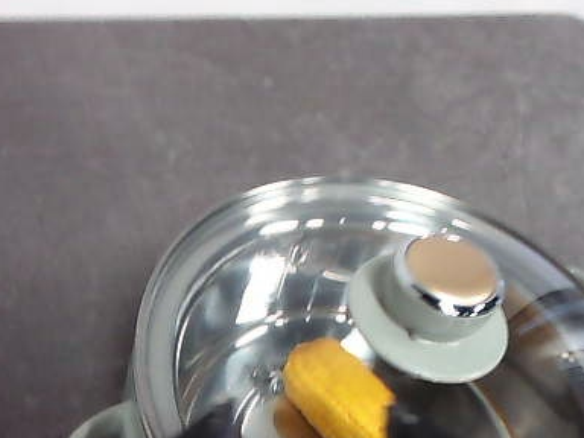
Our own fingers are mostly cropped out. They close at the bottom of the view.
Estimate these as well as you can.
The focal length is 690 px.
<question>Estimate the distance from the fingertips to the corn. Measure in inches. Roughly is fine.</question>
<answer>The fingertips are 9 inches from the corn.</answer>
